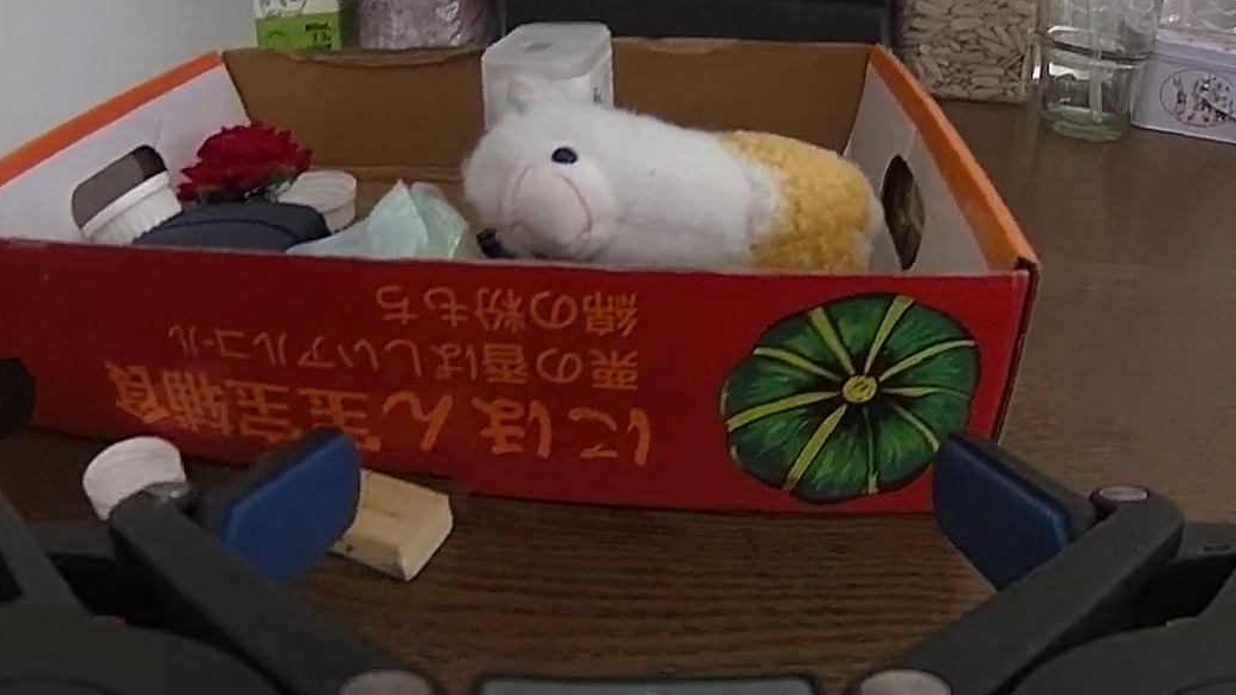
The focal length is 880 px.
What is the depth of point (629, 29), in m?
0.587
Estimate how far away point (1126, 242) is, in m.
0.362
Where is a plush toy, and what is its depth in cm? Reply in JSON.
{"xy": [564, 177], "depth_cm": 22.5}
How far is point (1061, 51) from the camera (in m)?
0.505
